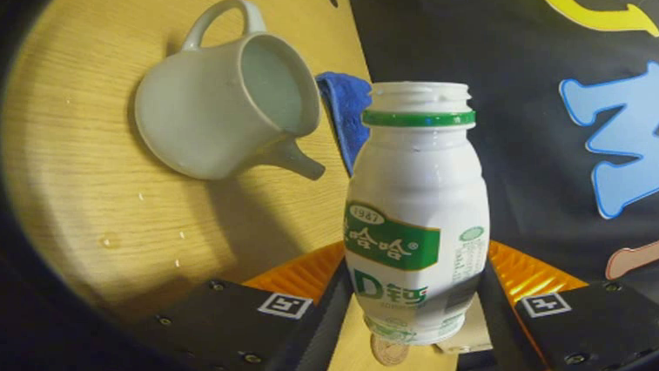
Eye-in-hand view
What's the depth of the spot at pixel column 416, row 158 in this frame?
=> 8.1 centimetres
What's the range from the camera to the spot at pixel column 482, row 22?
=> 36.2 centimetres
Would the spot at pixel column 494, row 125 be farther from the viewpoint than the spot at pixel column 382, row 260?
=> Yes
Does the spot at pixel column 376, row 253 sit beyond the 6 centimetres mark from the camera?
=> Yes
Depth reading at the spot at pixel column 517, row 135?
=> 37.5 centimetres
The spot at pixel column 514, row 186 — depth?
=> 39.1 centimetres
